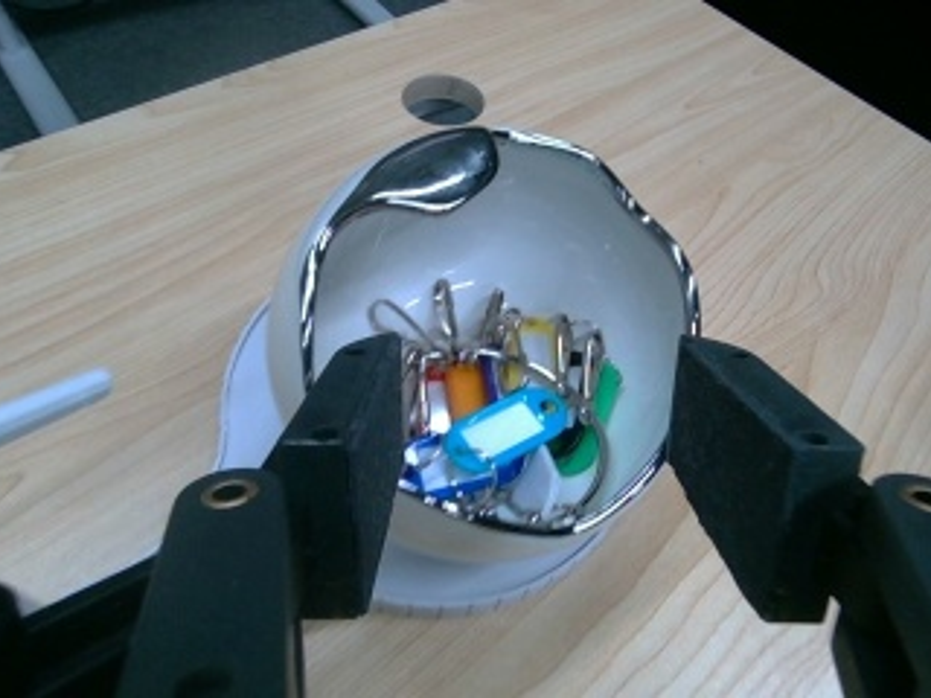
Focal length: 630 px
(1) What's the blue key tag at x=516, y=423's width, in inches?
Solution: 0.8 inches
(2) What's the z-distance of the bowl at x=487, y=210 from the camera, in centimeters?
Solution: 23.6 centimeters
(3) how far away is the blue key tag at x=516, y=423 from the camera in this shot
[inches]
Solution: 8.7 inches
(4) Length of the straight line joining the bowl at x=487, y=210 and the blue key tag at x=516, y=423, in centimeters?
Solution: 8.0 centimeters
